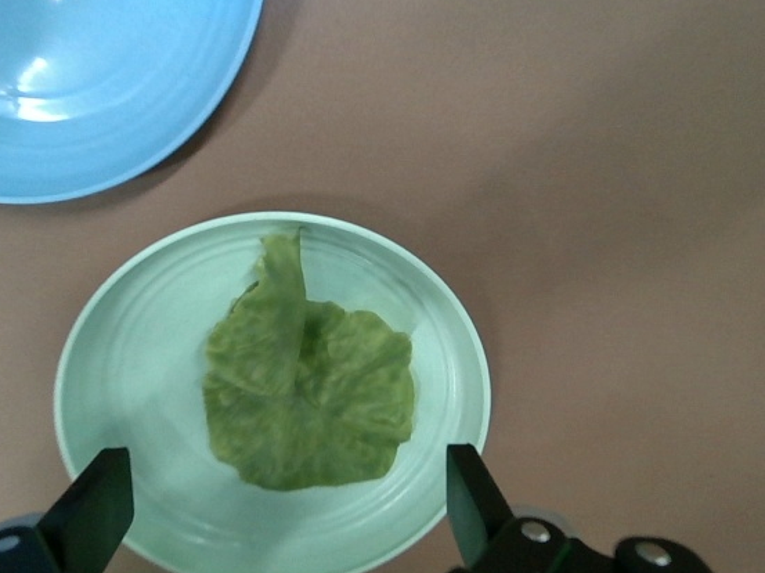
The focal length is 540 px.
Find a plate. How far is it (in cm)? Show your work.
Pixel: (133, 363)
Endpoints: (56, 399), (489, 399)
Size in pixels = 489 − 56 = 433 px
Actual size ≈ 19.5 cm
Distance = focal length × actual size ÷ size in pixels = 540 × 19.5 ÷ 433 = 24.3 cm
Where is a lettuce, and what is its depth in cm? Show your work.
Pixel: (309, 388)
Endpoints: (208, 362), (410, 362)
Size in pixels = 410 − 208 = 202 px
Actual size ≈ 9.7 cm
Distance = focal length × actual size ÷ size in pixels = 540 × 9.7 ÷ 202 = 25.9 cm
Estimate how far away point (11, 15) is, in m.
0.211
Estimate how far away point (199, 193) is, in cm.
23.9
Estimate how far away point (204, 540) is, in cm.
27.8
